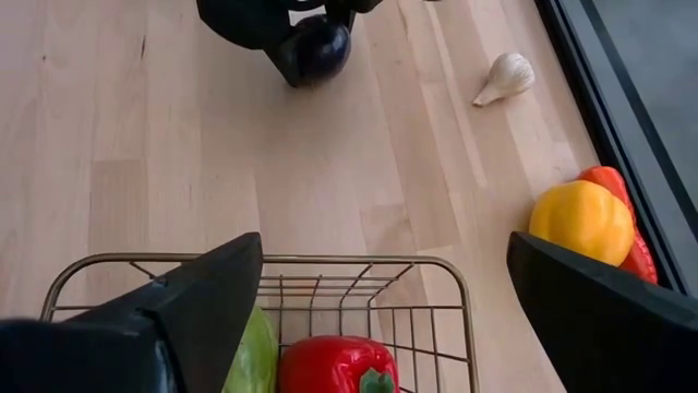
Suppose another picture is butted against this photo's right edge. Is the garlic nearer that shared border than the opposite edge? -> Yes
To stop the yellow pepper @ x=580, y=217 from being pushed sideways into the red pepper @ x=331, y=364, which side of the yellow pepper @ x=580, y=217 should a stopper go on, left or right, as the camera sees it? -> Left
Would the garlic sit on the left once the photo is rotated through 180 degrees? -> Yes
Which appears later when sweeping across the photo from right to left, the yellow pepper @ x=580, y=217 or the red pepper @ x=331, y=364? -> The red pepper
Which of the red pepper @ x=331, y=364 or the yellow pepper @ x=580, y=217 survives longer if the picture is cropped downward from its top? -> The red pepper
